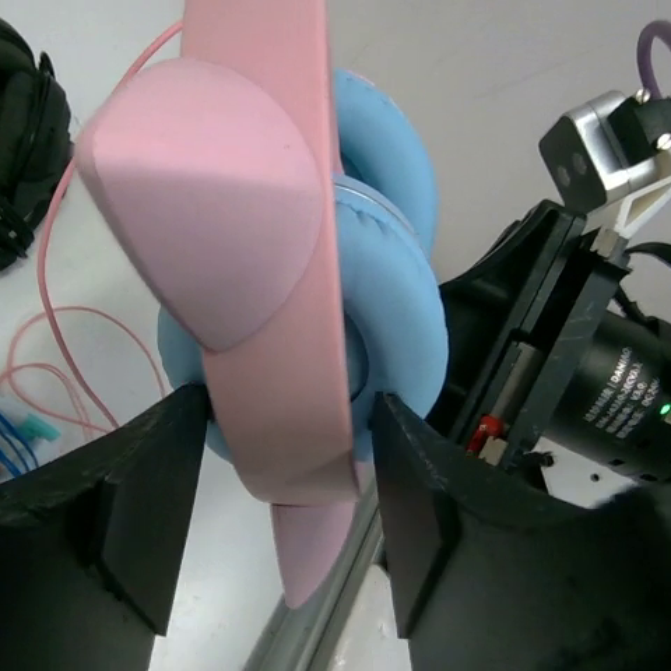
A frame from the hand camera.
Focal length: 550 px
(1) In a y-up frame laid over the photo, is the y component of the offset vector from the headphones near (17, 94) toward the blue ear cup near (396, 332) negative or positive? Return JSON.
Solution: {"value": "negative"}
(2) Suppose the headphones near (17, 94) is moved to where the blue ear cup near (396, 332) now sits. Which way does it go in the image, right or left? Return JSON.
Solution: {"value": "right"}
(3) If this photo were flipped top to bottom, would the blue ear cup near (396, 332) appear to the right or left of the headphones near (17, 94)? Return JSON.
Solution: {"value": "right"}
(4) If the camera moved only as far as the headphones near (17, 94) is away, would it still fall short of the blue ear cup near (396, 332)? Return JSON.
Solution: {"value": "no"}
